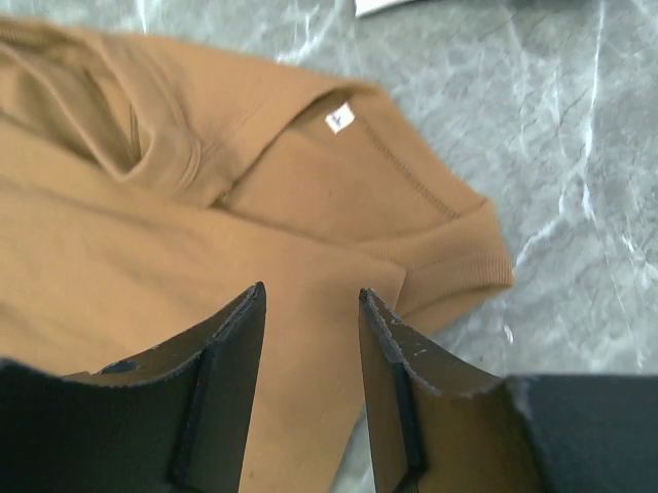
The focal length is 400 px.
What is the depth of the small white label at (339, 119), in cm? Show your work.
Physical size ≈ 1.6 cm
Edge pixels: (329, 127), (351, 110)
Apparent size = √((351 − 329)² + (127 − 110)²) = 28 px
Depth = focal length × physical size / apparent size = 400 × 1.6 / 28 = 22.9 cm
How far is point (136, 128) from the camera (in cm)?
22.1
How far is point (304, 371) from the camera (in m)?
0.214
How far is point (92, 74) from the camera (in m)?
0.227
